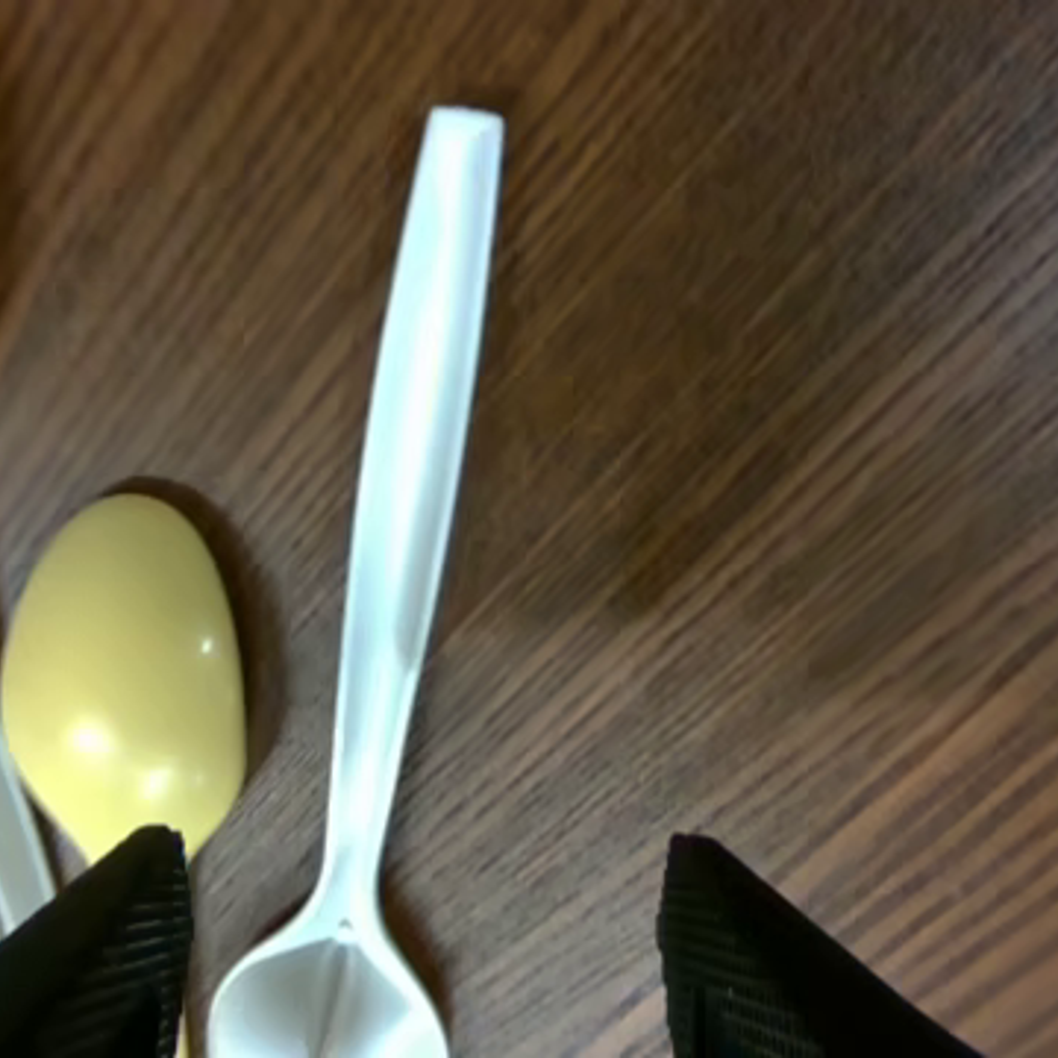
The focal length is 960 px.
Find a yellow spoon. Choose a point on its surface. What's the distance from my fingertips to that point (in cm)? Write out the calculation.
Where the fingertips would meet: at (421, 875), depth ~ 9.5 cm
Yellow spoon: at (121, 671), depth ~ 11.8 cm
Forward = object depth - fingertip depth = 11.8 - 9.5 = 2.3 cm
Right of the fingertips ~ -3.7 cm
Down from the fingertips ~ -1.7 cm
Distance = sqrt(forward**2 + right**2 + down**2) = sqrt(2.3**2 + (-3.7)**2 + (-1.7)**2) = 4.7 cm
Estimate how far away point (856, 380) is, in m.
0.105
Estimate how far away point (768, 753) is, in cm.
12.0
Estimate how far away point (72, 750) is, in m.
0.121
